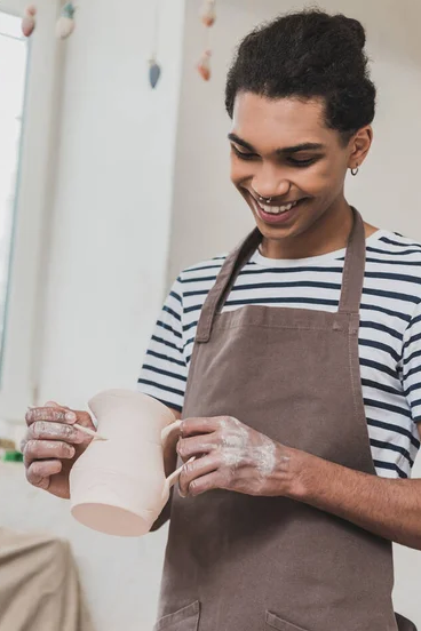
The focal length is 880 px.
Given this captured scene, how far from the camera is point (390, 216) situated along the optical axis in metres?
2.35

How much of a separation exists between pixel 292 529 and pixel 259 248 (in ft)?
1.40

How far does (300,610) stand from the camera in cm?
105

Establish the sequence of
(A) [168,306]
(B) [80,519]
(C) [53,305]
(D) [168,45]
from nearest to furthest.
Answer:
(B) [80,519], (A) [168,306], (D) [168,45], (C) [53,305]

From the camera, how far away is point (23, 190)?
2.46 m

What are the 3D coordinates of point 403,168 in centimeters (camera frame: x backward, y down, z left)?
(-238, -40, -52)

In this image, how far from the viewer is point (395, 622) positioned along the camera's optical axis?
1.09 meters

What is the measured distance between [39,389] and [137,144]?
756 mm

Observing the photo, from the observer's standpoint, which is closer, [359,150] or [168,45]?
[359,150]

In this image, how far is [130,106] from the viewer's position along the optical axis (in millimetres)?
2169

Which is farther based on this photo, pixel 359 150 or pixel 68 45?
pixel 68 45

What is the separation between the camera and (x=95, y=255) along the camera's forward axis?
226cm

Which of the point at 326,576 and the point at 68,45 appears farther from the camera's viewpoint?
the point at 68,45

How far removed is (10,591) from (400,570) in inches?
39.5

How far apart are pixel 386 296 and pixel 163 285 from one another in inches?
36.5

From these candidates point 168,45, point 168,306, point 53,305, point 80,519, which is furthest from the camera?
point 53,305

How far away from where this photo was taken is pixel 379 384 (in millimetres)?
1087

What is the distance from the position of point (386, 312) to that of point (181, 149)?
1011 mm

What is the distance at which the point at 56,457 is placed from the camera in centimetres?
109

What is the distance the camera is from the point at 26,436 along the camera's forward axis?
1.11 meters

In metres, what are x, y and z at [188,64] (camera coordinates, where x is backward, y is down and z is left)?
(-2.00, -0.57, 0.05)

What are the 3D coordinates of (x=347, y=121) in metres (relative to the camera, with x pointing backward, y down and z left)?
(-1.12, -0.25, -0.18)

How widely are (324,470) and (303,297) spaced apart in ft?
0.89
